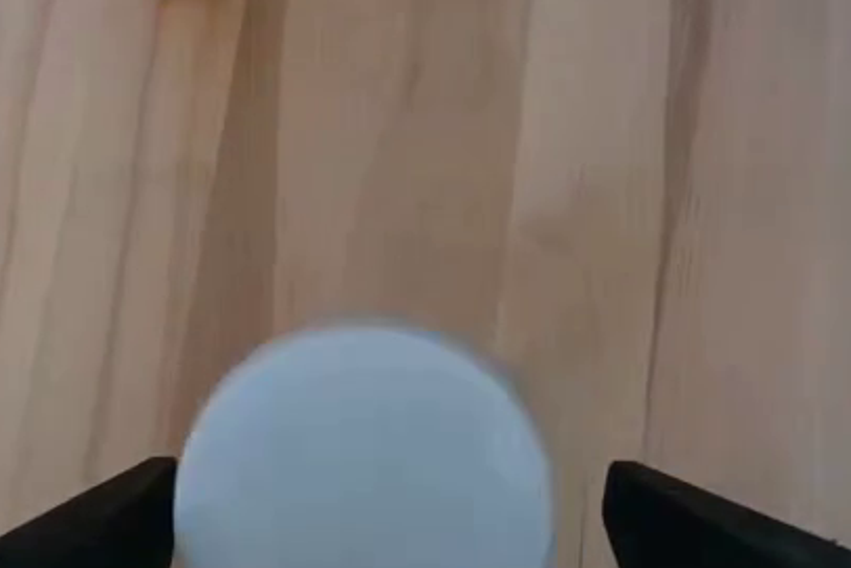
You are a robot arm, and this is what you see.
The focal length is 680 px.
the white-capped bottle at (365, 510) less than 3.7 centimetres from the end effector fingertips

Yes.

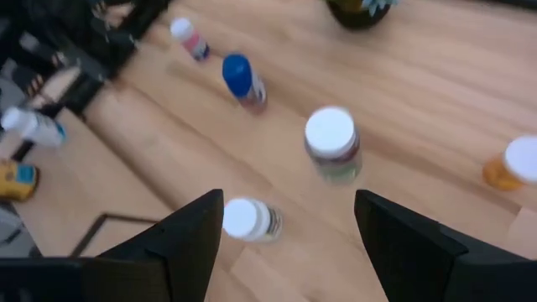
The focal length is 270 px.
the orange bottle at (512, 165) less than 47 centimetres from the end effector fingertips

Yes.

